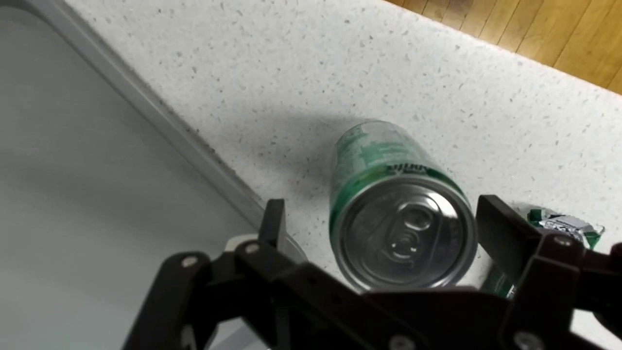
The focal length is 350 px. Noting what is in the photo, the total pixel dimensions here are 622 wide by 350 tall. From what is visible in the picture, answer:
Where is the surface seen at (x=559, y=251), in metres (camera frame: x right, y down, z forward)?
(0.074, 0.024, 0.107)

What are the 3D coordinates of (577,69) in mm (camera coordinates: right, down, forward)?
(746, -289, 1008)

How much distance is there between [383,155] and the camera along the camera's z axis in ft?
0.48

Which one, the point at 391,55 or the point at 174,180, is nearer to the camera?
the point at 391,55

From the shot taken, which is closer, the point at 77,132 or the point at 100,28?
the point at 100,28

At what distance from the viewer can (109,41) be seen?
0.21m

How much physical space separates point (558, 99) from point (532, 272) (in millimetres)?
168

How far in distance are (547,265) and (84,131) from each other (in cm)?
25.7

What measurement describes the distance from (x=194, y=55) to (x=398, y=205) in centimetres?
15.7

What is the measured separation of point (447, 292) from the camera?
0.09m

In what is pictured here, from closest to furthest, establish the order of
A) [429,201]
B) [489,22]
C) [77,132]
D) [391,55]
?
[429,201] < [391,55] < [77,132] < [489,22]

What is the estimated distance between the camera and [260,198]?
0.24 meters

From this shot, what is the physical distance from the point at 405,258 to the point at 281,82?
13.2 centimetres

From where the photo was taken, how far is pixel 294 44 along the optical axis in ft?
0.69

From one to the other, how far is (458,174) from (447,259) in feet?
0.36

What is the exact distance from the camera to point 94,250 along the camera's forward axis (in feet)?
0.86

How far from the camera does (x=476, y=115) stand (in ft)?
0.72

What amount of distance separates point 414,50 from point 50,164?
0.814 ft

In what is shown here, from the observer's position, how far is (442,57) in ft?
0.68

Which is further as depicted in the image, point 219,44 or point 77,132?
point 77,132

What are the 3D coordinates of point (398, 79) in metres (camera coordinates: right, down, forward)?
(0.050, -0.055, 0.214)

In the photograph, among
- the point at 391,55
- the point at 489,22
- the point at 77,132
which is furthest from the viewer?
the point at 489,22

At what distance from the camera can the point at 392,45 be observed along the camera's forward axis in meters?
0.21
